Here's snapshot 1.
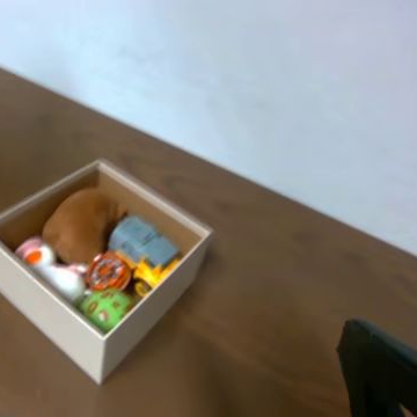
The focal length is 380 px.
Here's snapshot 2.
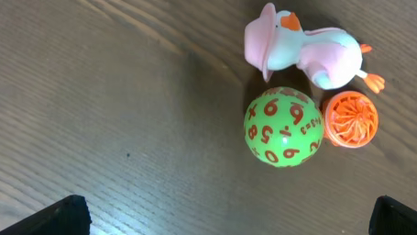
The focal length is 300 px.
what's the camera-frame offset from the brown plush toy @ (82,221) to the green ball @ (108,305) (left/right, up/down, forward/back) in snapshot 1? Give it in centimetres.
right: 4.0 cm, down: 8.5 cm and back: 6.4 cm
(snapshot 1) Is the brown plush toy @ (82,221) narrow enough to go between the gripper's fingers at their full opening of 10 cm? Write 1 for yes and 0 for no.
1
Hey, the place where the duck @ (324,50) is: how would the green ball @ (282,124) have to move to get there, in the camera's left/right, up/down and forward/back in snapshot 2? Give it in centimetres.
right: 4.1 cm, up: 6.0 cm and forward: 3.0 cm
